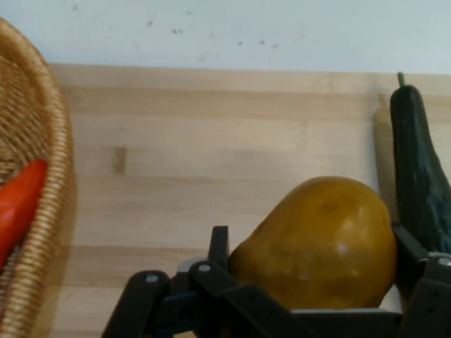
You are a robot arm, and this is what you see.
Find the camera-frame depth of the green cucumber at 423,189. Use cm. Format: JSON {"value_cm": 24.3}
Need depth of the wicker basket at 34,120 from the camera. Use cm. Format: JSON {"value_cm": 27.5}
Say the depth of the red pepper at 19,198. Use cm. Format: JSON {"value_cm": 23.4}
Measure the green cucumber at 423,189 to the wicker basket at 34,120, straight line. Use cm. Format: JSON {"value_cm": 24.0}
